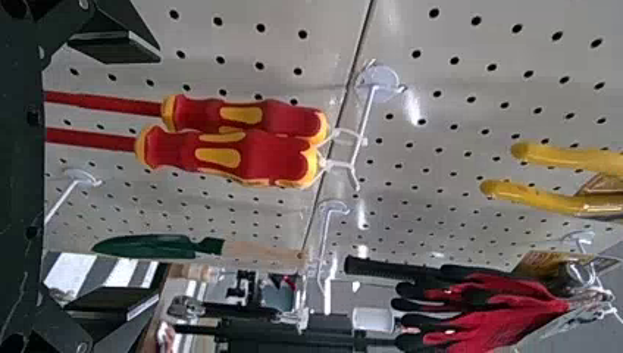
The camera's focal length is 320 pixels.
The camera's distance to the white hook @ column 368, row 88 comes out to 24.7 centimetres.
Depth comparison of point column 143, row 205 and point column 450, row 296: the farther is point column 143, row 205.
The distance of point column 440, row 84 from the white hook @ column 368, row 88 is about 5.6 centimetres.
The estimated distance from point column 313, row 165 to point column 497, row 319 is 25.7 centimetres.
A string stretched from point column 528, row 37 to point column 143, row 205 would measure 41.5 centimetres.
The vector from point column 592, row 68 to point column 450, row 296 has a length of 21.2 centimetres.
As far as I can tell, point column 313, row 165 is 17.4 centimetres from the camera.
